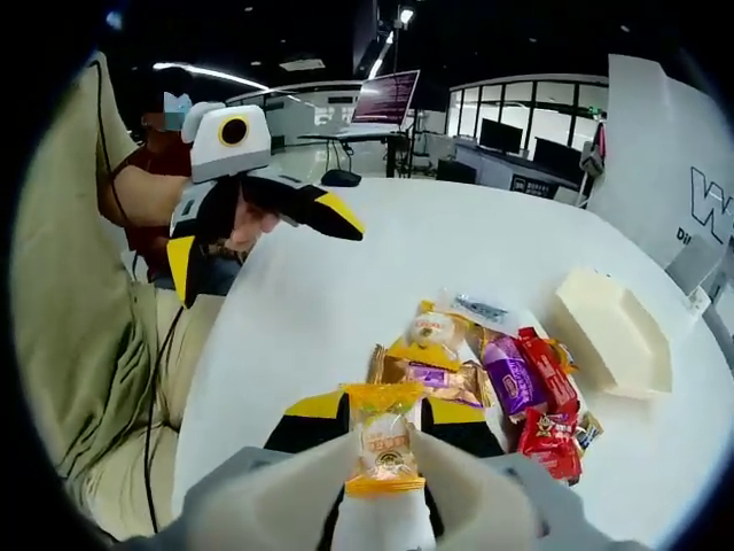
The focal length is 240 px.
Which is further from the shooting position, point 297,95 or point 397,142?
point 297,95

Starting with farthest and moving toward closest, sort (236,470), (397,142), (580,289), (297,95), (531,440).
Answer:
(297,95)
(397,142)
(580,289)
(531,440)
(236,470)

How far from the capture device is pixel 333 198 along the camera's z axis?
0.174 meters

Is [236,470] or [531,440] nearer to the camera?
[236,470]

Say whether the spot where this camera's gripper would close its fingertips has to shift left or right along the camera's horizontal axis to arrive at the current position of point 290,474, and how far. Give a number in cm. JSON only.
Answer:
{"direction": "left", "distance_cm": 3.5}

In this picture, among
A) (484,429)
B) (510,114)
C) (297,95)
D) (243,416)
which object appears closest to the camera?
(484,429)

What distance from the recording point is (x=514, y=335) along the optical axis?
0.568 ft

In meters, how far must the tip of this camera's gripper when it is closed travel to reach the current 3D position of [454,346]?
0.058

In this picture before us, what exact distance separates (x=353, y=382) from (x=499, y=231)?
35.9 centimetres

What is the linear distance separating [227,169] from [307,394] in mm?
189

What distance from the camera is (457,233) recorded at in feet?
1.167

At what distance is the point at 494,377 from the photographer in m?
0.155

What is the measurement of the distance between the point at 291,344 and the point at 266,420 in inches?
2.63

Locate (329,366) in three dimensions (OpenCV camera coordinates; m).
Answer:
(-0.037, 0.058, 0.169)

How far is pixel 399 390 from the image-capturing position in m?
0.138

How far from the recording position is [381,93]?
0.695 m

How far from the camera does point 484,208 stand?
0.473m

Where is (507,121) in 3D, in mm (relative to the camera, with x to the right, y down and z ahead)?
(2394, -3149, 3299)

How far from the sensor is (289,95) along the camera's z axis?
143.45 inches

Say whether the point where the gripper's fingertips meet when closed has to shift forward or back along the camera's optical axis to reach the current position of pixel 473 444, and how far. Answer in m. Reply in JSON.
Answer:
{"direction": "back", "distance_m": 0.064}

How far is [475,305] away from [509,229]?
0.883 ft

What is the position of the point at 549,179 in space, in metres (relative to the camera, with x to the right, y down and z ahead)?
(1.569, -1.003, 1.675)

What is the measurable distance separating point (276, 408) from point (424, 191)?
532 millimetres

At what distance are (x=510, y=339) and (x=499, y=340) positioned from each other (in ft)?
0.038

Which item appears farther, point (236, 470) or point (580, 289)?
point (580, 289)

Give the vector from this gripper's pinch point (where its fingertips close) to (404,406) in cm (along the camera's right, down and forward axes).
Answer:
(0.2, 1.4, 0.0)

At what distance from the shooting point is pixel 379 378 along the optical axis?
0.155 m
